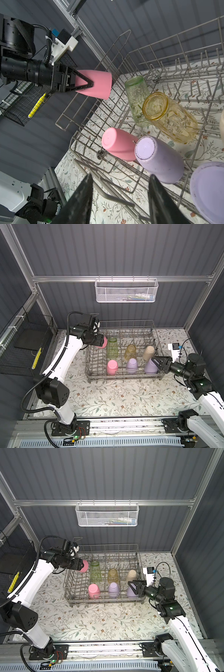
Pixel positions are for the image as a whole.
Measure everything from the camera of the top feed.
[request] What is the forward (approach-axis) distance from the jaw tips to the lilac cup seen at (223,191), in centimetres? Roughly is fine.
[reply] 2
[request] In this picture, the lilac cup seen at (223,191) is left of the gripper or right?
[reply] right
